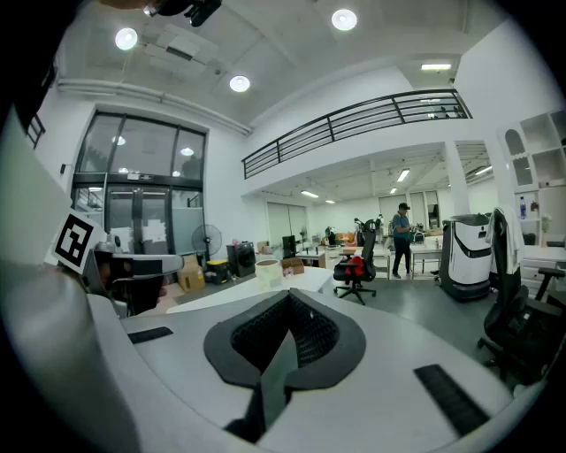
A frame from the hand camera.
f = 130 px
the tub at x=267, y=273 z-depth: 0.87 m.
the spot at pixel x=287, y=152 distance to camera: 3.31 m.
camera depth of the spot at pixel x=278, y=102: 3.23 m.
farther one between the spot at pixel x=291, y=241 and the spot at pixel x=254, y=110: The spot at pixel x=291, y=241.
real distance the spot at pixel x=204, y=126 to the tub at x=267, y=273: 4.91 m.
